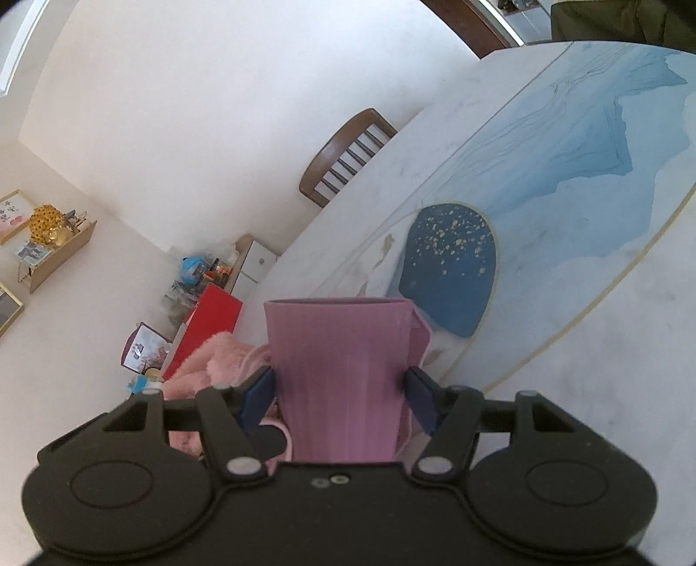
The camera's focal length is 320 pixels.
Between the point at column 233, row 89 and the point at column 483, row 256, the nearer to the camera turns out to be the point at column 483, row 256.
The camera is separated from the point at column 288, row 201 by 1362 millimetres.
In this image, the depth of the point at column 118, row 274 is roughly 1147 millimetres.
Looking at the point at column 308, row 369 and the point at column 391, row 150, what sits nearer the lens is the point at column 308, row 369.
The picture puts the point at column 618, row 265 at a depth of 131 millimetres.
